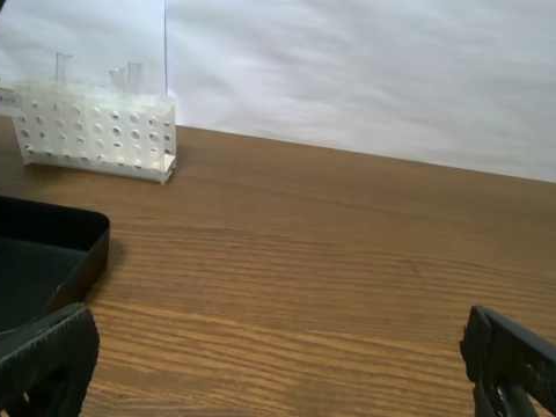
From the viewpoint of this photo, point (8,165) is 45.8 cm away.
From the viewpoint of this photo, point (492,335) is 8.5 cm away.
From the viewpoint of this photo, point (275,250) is 39.0 cm away.
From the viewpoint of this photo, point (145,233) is 38.6 cm away.
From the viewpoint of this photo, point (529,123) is 58.5 cm away.
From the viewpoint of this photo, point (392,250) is 41.8 cm away.
